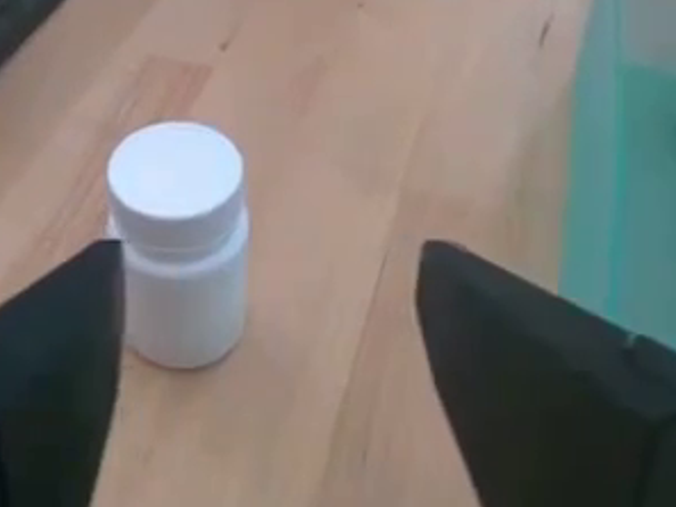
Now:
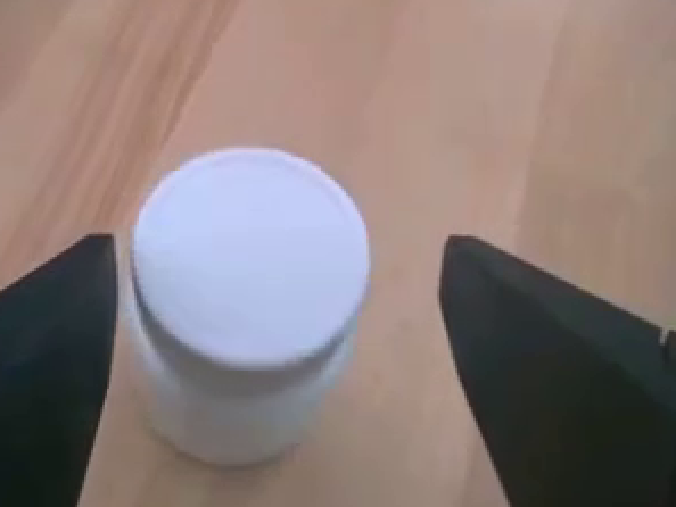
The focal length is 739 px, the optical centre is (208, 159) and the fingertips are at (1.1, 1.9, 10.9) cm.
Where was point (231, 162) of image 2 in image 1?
[166, 131]
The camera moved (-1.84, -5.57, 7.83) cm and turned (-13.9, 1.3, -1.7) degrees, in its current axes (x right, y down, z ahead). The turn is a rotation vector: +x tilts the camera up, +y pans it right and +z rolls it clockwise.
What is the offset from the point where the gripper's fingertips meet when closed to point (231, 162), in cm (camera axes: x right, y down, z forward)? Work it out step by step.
Match in image 1: (166, 131)
Lens distortion: small
Corrected for the turn = (166, 131) rotated by (13.9, -1.3, 1.7) degrees = (151, -56)
Shift in y = -56 - 162 = -218 px
Pixels from centre = -56 - 159 = -215 px
Depth = (focal length * move down - pixels from centre * move ahead) / shift = (739 * (-5.57) - (-215) * 7.83) / (-218) = (-4116.23 - (-1683.45)) / (-218) = -2432.78 / (-218) = 11.2 cm
Right of the camera = (x - centre x) * depth / focal length = (231 - 208) * 11.2 / 739 = 0.3 cm
Down from the camera = (y - centre y) * depth / focal length = (162 - 159) * 11.2 / 739 = 0.0 cm
Offset = (right, down, depth) - fingertips = (0.3, 0.0, 11.2) - (1.1, 1.9, 10.9) = (-0.8, -1.9, 0.3) cm
Between the fingers? maybe
